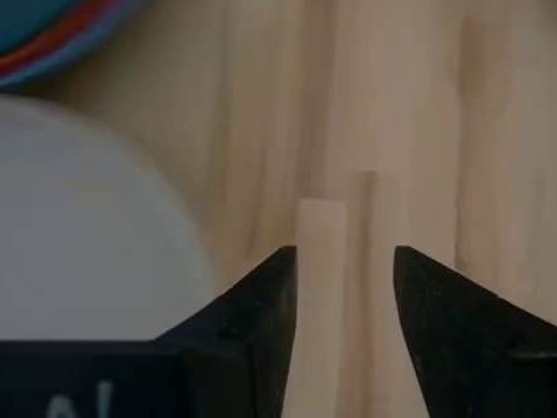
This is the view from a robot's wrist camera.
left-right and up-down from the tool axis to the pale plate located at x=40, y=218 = left 22 cm / down 6 cm
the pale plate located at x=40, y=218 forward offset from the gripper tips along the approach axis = 18 cm
